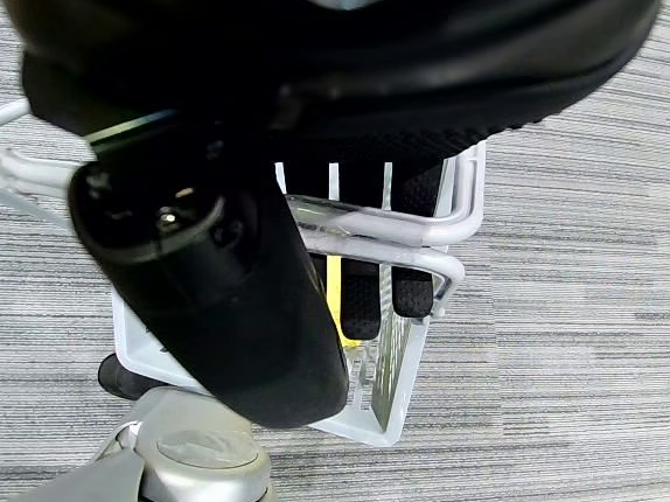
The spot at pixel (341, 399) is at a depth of 94 mm.
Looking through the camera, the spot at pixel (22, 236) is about 529 mm away.
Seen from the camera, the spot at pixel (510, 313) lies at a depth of 625 mm.
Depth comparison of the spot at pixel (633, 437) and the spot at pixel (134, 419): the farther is the spot at pixel (633, 437).
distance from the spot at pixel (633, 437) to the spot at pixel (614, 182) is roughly 488 mm
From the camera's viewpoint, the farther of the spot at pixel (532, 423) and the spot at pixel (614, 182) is the spot at pixel (614, 182).
